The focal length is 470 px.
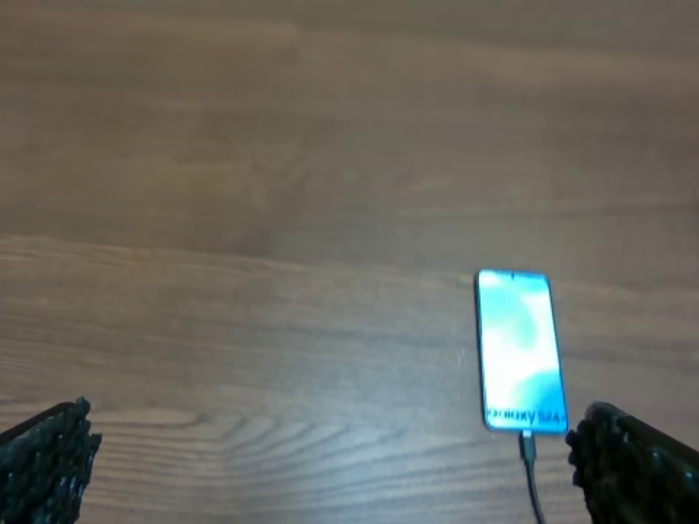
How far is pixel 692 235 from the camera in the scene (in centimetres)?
55.6

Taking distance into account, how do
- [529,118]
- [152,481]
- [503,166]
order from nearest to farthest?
1. [152,481]
2. [503,166]
3. [529,118]

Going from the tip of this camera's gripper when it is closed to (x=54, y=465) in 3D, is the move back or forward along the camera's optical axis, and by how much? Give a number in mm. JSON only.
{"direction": "back", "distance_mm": 19}

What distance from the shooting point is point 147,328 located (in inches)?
17.72

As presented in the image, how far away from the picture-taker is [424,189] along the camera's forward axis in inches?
21.73

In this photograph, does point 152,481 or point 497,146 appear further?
point 497,146

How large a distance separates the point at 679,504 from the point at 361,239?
0.448 metres

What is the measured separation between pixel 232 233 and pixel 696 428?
48.8cm

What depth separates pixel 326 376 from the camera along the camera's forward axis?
44.7 centimetres

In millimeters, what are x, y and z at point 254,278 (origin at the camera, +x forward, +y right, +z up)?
(483, -99, -17)

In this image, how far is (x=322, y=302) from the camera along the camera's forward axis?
1.573 feet

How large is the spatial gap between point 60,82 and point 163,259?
0.304m

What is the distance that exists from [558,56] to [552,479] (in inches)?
21.54

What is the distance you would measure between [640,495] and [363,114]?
0.561m

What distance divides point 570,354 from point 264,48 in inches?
20.75

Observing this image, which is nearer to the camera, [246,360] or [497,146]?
[246,360]

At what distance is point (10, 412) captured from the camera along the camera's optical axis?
1.325 feet

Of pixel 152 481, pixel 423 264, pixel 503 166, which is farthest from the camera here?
pixel 503 166

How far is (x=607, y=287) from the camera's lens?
0.517 meters

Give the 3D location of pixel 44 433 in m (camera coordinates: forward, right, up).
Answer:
(0.073, -0.050, -0.028)

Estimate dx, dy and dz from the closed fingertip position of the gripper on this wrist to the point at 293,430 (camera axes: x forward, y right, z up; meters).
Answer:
(0.328, -0.044, -0.117)

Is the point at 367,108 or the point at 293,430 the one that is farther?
the point at 367,108

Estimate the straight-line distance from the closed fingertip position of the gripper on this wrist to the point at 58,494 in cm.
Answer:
4.7

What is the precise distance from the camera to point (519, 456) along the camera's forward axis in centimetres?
43.2

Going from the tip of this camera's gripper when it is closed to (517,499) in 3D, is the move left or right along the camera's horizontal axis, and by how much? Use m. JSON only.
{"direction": "right", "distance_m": 0.152}

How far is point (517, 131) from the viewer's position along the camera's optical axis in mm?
604

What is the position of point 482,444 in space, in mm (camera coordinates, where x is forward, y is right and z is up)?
(434, 119, -165)
